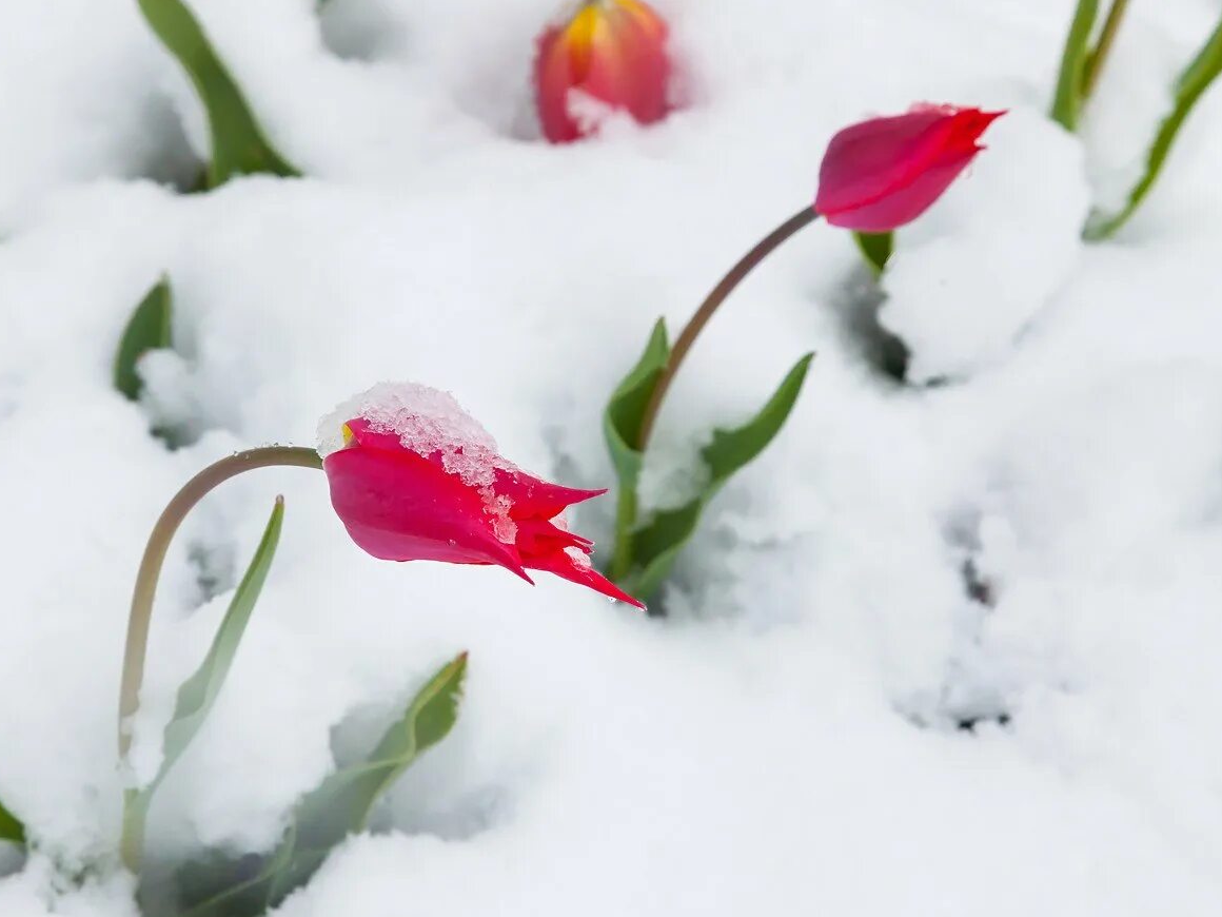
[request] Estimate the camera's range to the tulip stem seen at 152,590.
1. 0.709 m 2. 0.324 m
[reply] 2. 0.324 m
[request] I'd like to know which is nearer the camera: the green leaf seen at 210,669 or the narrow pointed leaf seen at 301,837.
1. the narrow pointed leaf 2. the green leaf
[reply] 2. the green leaf
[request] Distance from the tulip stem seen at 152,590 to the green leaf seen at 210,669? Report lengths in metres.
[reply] 0.019 m.
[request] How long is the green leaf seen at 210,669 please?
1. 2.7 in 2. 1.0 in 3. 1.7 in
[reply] 1. 2.7 in
